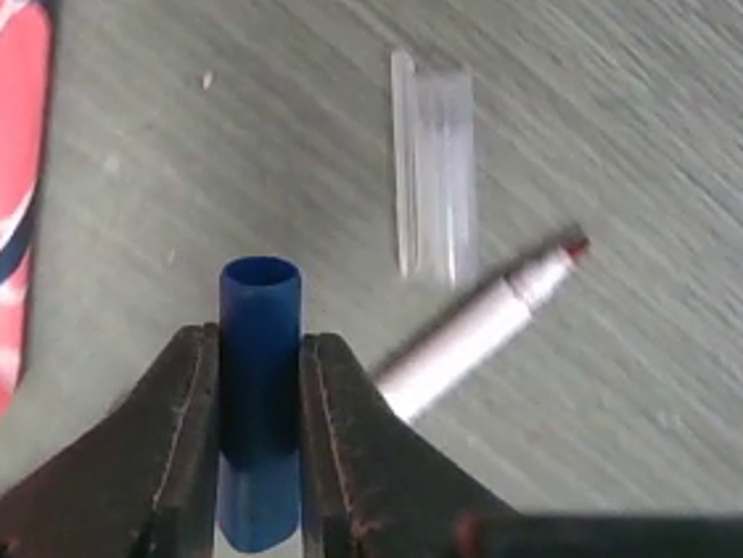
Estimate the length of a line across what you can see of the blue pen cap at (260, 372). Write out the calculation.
Real size ≈ 4.2 cm
Opposite edges: (258, 554), (262, 258)
Apparent size = √((262 - 258)² + (554 - 258)²) = 296 px
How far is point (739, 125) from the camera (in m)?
0.197
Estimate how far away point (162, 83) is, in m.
0.196
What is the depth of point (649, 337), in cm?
20.9
